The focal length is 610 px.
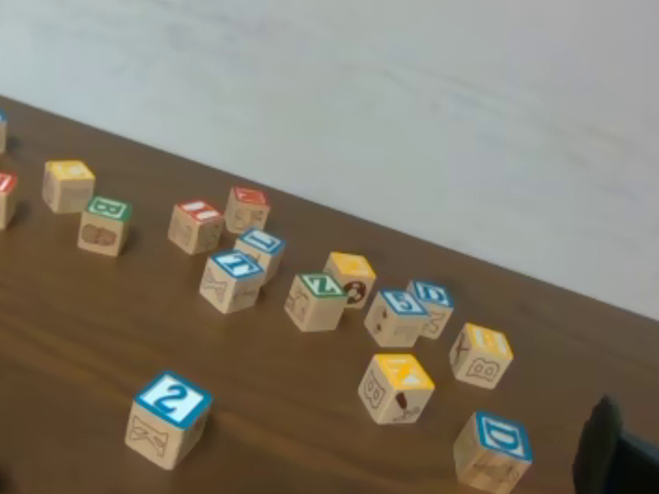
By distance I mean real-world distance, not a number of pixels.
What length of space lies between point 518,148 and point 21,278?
0.440m

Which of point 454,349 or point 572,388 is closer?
point 454,349

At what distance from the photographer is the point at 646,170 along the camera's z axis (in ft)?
1.900

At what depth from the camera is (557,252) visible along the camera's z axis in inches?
24.50

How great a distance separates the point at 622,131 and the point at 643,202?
0.073m

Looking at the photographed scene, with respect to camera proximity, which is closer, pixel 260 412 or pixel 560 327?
pixel 260 412

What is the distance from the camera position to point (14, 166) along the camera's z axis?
48.9cm

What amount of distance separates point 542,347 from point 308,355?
0.223 m

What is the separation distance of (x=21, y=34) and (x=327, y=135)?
12.64 inches

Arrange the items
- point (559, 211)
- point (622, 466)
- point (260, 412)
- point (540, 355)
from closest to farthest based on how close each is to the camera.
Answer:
point (622, 466)
point (260, 412)
point (540, 355)
point (559, 211)

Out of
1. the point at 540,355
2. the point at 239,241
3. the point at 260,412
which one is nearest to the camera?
the point at 260,412

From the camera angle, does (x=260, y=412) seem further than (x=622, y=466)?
Yes

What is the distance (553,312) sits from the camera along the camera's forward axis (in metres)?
0.586

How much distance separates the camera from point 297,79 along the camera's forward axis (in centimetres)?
57.4

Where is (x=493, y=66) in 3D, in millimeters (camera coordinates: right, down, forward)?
(141, -157, 554)

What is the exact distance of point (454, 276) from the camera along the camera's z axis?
58.4cm

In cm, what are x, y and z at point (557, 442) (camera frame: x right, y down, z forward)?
(15.0, 13.1, 41.6)

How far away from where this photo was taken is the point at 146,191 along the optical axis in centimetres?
52.8

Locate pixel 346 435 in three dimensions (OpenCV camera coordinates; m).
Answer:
(0.009, 0.110, 0.350)

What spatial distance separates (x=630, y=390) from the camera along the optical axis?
509mm

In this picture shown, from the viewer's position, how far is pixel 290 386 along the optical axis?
0.371m

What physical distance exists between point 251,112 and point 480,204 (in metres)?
0.240

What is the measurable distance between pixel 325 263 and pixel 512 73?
233 mm
